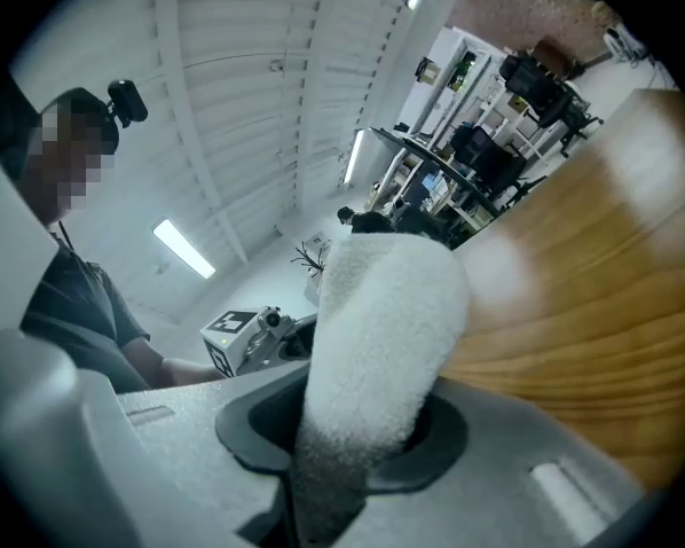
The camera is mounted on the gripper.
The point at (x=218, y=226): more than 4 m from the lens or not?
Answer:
no
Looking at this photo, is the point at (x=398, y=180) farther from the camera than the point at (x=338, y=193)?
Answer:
no
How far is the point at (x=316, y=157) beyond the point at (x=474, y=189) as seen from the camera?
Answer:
approx. 1.34 m
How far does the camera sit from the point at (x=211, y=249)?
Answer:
approx. 2.32 m
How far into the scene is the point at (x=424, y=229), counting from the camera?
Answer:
approx. 2.25 m
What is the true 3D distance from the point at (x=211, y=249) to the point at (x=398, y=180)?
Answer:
approx. 3.74 m
